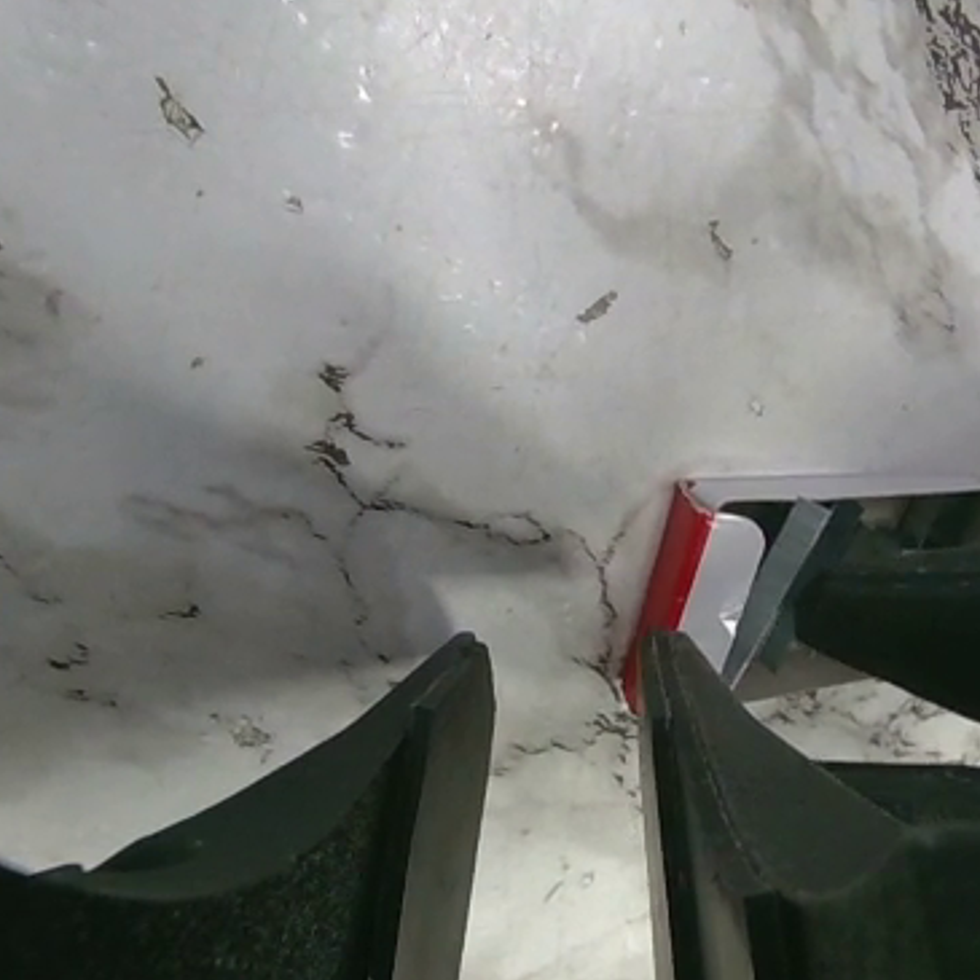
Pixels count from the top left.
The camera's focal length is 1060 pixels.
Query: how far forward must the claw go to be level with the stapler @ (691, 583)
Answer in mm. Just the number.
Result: 13
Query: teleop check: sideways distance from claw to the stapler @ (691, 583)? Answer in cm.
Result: right: 1.9
